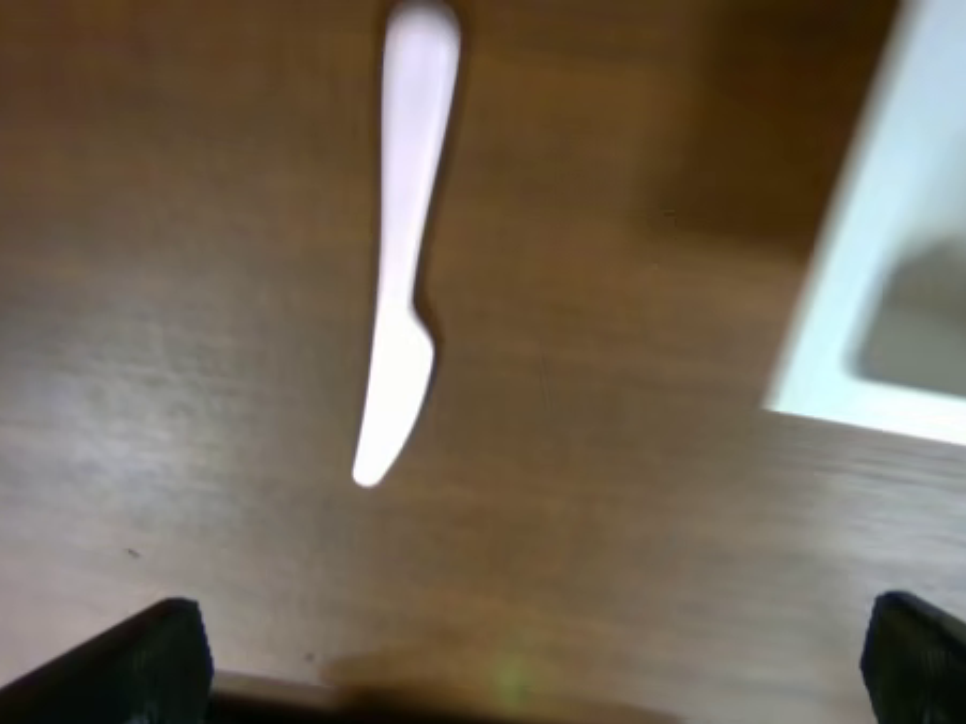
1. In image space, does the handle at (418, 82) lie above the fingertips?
yes
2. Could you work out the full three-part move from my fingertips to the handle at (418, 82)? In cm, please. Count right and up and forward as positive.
-3.8, 6.2, 16.4
